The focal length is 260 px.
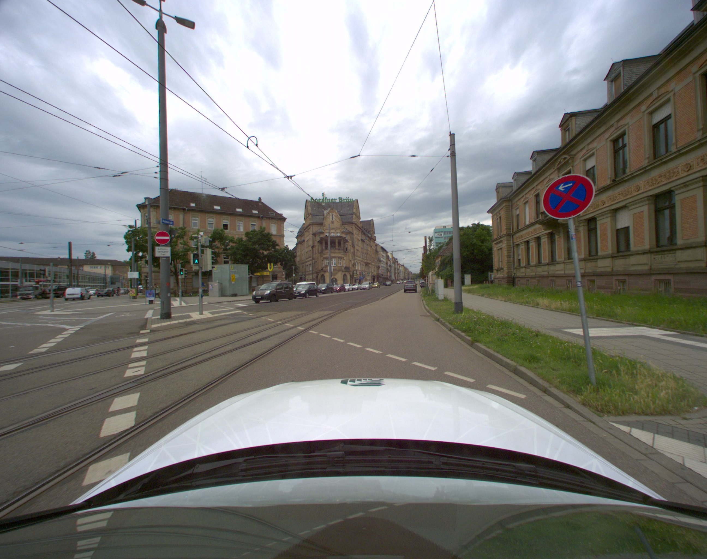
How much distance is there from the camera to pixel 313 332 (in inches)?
313

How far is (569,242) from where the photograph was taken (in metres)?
20.8

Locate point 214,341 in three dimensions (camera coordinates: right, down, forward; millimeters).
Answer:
(-3903, 1686, 7166)

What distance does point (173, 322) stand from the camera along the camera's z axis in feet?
35.9

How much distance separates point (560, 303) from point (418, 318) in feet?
20.6

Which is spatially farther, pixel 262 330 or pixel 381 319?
pixel 381 319

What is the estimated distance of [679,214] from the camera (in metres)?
11.7

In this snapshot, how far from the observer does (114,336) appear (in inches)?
329

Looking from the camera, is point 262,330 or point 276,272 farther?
point 276,272

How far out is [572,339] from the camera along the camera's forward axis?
18.9 feet

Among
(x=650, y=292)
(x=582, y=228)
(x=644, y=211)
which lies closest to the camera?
(x=650, y=292)

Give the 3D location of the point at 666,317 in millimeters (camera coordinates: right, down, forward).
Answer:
(8073, 1009, 6933)

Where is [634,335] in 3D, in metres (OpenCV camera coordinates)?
(6.31, 1.30, 6.05)

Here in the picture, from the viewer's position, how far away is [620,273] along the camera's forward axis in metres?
15.1

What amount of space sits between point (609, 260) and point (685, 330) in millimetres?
12617

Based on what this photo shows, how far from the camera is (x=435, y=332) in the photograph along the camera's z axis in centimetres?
784

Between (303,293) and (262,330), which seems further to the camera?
(303,293)

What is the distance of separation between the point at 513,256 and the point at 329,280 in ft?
131

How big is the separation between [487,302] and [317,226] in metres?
66.8

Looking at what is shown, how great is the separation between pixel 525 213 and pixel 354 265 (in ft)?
170

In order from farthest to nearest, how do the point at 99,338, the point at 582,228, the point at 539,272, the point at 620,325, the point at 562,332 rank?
the point at 539,272, the point at 582,228, the point at 99,338, the point at 620,325, the point at 562,332

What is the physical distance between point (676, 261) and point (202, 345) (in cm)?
1919

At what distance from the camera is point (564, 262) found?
20960mm
